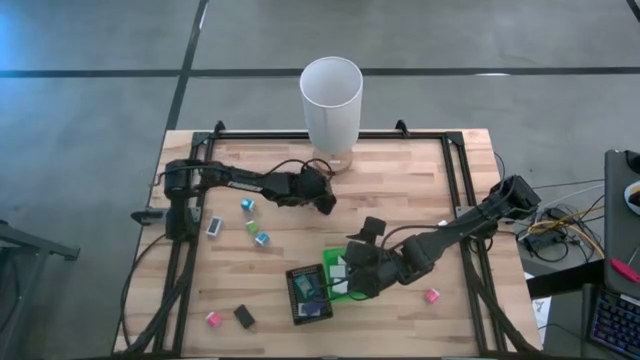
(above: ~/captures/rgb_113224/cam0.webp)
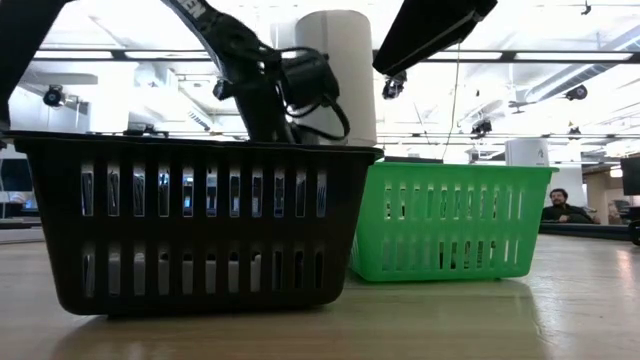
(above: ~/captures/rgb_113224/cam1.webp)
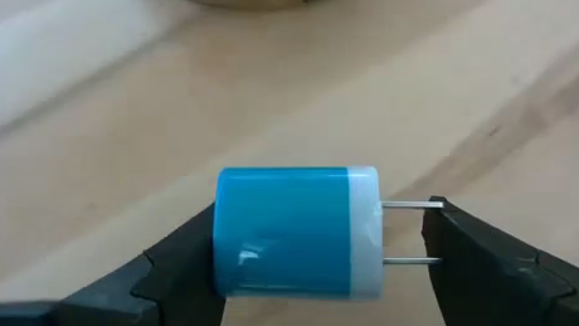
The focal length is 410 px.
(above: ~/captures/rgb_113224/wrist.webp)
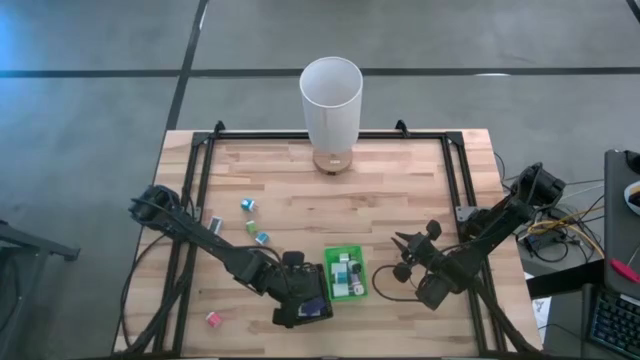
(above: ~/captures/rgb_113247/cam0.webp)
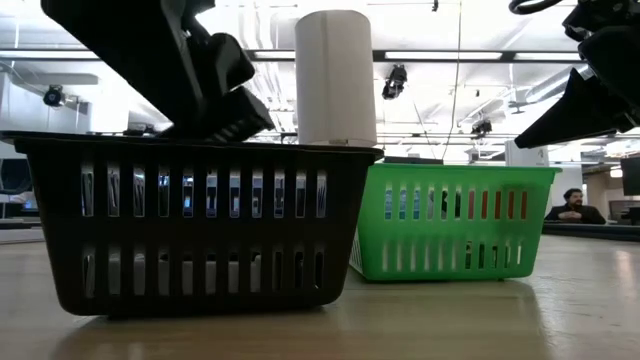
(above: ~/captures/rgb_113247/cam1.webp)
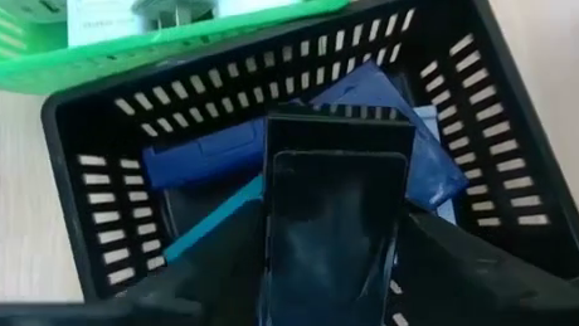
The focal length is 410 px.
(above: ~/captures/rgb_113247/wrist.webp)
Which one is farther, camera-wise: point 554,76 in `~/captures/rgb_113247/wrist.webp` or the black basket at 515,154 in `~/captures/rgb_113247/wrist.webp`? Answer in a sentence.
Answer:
That's point 554,76 in `~/captures/rgb_113247/wrist.webp`.
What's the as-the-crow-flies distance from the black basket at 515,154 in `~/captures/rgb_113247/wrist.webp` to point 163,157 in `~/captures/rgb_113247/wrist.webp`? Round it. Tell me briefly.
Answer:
Around 12 cm, point to point.
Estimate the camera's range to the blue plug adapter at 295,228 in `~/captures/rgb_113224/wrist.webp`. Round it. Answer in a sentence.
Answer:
It's roughly 8 cm from the lens.
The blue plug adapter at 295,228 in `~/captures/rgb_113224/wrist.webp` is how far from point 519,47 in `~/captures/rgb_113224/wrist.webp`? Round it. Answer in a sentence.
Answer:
I get 13 cm.
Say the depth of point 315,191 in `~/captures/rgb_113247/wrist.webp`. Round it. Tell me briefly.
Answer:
Around 9 cm.
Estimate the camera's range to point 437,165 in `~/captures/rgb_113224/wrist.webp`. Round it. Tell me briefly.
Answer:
14 cm.
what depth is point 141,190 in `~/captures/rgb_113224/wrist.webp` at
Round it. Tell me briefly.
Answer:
Looks like 14 cm.
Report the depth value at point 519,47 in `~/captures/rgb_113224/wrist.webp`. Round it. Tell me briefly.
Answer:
Somewhere near 15 cm.
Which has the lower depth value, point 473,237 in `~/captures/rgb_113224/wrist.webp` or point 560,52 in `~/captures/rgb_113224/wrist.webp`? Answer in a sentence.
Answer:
Point 473,237 in `~/captures/rgb_113224/wrist.webp` is nearer the lens.
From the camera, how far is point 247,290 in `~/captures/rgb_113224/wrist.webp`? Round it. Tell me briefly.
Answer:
Maybe 8 cm.
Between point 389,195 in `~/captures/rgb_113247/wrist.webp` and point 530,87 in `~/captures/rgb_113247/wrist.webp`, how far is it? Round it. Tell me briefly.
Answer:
Around 14 cm.
